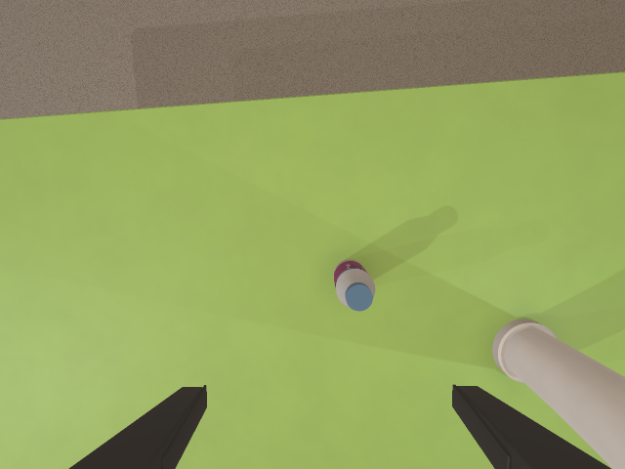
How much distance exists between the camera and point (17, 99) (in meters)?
1.162

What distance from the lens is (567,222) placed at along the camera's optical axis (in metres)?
0.526

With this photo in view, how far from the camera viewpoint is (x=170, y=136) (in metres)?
0.528

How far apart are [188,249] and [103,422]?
30.5 centimetres

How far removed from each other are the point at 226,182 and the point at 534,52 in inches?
43.84

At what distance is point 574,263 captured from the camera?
530 mm

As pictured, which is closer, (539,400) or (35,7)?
(539,400)

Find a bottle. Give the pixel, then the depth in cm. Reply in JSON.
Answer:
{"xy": [354, 285], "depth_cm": 40.3}

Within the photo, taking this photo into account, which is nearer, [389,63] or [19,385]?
[19,385]

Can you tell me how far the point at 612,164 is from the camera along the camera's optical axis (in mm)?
519

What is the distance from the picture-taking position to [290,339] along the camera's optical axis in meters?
0.547

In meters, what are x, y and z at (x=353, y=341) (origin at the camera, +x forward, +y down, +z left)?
(0.545, 0.161, -0.061)

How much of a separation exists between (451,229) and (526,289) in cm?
14.4

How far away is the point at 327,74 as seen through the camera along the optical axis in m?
1.137

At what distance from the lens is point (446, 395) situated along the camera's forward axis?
1.800 feet

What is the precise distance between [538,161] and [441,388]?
36.2 cm

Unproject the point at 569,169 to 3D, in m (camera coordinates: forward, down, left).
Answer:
(0.521, -0.093, -0.369)

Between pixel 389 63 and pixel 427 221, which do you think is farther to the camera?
pixel 389 63
